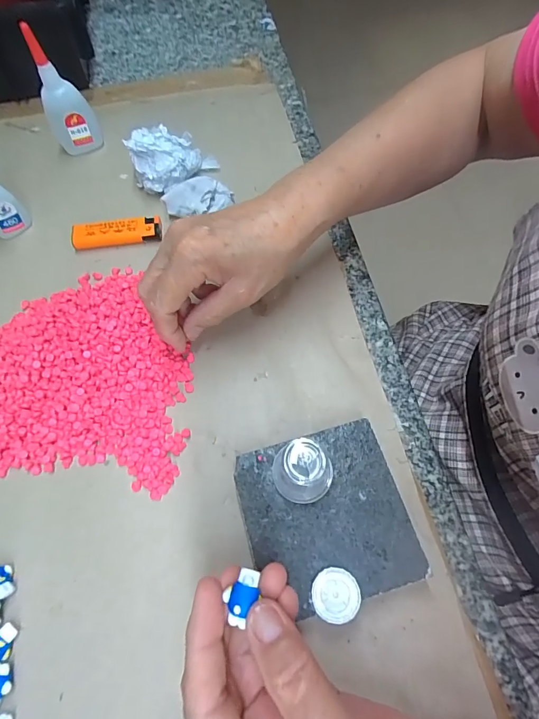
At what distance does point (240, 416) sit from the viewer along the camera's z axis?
0.281 m

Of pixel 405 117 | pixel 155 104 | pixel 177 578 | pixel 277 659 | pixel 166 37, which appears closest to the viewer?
pixel 277 659

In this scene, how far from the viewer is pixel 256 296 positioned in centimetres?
25.9

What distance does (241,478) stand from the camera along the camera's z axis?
0.244 meters

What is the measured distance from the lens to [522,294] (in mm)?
214

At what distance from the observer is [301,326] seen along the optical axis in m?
0.313

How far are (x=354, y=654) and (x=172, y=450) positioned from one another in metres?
0.165

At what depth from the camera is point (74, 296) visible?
0.318 metres

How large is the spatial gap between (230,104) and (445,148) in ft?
0.931

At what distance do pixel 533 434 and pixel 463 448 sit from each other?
0.104m

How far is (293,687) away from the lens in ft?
0.449

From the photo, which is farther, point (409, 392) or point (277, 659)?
point (409, 392)

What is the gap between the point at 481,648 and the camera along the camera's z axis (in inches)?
8.68

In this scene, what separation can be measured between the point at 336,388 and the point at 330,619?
14.7cm

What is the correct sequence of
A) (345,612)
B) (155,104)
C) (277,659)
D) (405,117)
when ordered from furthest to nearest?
1. (155,104)
2. (405,117)
3. (345,612)
4. (277,659)

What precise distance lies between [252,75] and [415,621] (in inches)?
23.05

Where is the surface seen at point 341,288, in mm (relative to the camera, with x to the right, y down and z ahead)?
(63, -62, 332)

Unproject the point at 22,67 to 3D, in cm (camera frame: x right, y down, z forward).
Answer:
(-29.4, -34.7, 44.7)

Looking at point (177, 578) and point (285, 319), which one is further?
point (285, 319)

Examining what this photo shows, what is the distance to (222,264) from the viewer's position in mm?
236

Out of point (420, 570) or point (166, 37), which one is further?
point (166, 37)

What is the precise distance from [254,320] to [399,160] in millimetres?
163

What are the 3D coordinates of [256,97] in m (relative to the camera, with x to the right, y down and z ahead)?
(-0.016, -0.319, 0.458)
